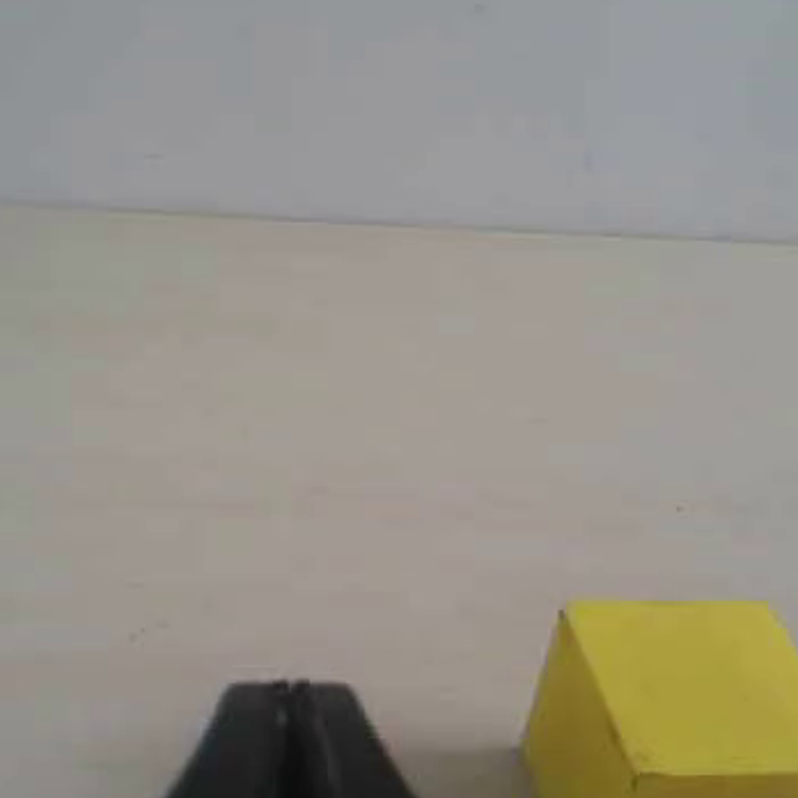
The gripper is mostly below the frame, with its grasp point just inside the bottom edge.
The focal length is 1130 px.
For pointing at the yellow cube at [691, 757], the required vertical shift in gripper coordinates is down.
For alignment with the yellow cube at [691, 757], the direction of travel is right.
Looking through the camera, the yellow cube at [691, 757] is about 269 mm away.
